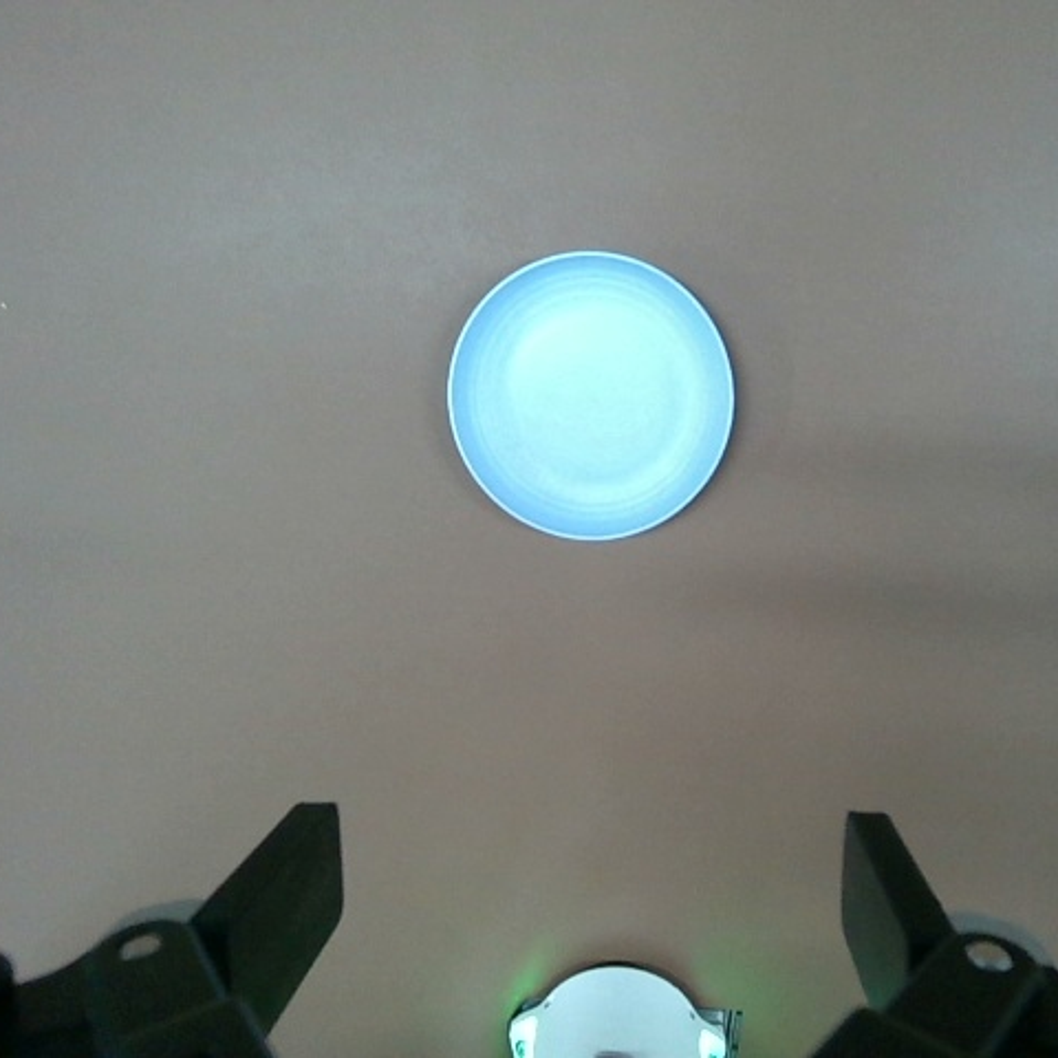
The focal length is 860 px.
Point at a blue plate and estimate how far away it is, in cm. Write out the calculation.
Location: (591, 373)
Edge pixels: (590, 252), (590, 538)
Apparent size = 538 - 252 = 286 px
Physical size ≈ 20.0 cm
Distance = focal length · physical size / apparent size = 860 · 20.0 / 286 = 60.1 cm
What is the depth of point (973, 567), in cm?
64.2
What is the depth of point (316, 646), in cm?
67.4
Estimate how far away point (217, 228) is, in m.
0.600
